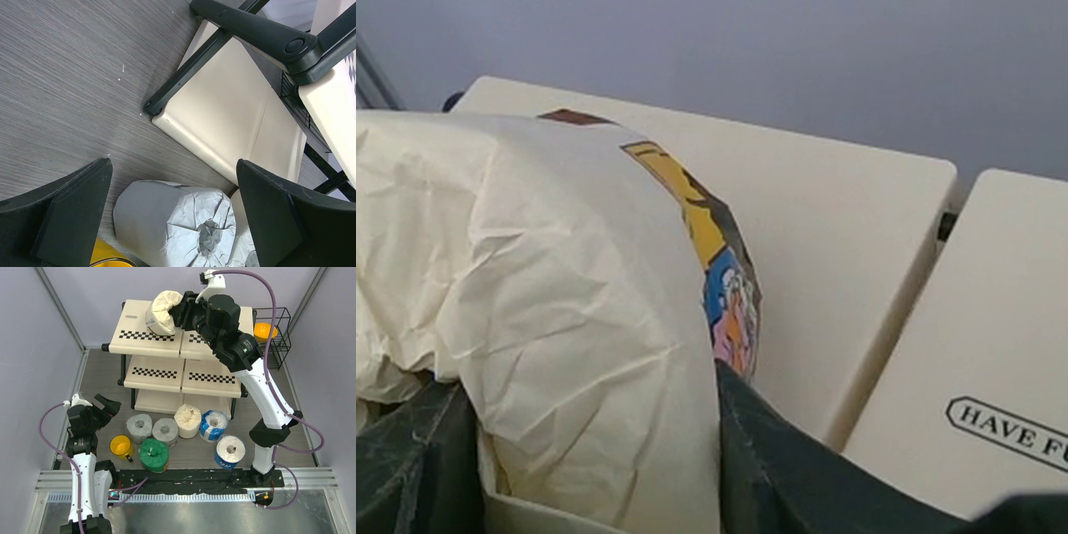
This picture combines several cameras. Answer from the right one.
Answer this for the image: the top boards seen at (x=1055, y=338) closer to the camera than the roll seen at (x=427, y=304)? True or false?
False.

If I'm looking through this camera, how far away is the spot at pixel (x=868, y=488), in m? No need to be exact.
0.08 m.

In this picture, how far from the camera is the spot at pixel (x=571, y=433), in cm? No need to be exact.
10 cm.

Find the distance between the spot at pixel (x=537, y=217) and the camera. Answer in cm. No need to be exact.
11 cm.

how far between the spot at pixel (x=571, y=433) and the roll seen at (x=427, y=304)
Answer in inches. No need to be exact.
1 in.

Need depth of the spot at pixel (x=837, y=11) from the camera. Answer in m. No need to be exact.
0.53 m.

